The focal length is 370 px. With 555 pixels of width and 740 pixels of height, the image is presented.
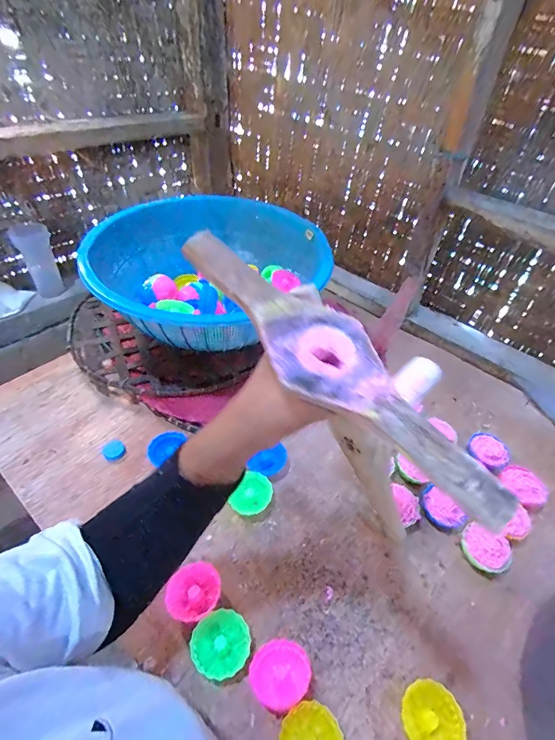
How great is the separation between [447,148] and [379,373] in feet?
2.082

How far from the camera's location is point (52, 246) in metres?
0.917

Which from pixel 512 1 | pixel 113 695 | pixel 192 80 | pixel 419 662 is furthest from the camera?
pixel 192 80

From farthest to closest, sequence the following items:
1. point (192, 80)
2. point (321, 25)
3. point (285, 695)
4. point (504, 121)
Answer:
1. point (192, 80)
2. point (321, 25)
3. point (504, 121)
4. point (285, 695)

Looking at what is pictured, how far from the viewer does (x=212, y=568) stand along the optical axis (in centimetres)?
45.5

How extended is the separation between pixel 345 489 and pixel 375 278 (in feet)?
2.075

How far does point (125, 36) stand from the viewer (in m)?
0.811

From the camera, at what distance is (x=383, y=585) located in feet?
1.543

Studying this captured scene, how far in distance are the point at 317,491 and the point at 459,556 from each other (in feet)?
0.674

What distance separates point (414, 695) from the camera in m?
0.391

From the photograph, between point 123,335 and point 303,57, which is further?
point 303,57

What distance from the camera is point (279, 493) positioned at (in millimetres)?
541

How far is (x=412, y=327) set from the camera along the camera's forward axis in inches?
35.30

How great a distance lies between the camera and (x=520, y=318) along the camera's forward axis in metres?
0.825

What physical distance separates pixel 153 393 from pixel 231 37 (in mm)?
862

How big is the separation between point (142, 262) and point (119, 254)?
5.4 centimetres

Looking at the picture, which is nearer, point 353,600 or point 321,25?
point 353,600

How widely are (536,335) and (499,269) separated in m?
0.166

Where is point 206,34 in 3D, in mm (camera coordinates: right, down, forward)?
(-165, -778, 870)

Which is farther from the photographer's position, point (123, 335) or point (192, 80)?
point (192, 80)

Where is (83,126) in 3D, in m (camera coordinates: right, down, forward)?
(-0.437, -0.548, 0.844)

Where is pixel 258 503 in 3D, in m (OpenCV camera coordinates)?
(-0.025, 0.183, 0.513)

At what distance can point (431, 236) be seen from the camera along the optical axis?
77.6cm
